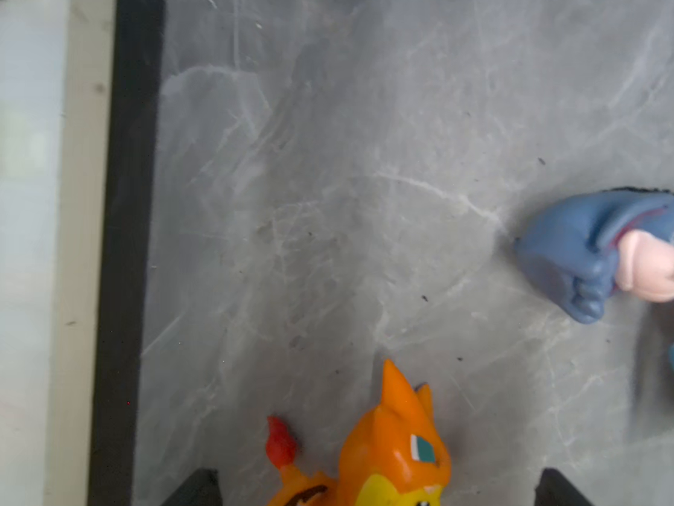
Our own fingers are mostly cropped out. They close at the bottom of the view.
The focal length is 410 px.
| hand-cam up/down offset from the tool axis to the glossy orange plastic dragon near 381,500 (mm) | 31 down |
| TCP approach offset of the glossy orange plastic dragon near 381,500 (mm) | 19 |
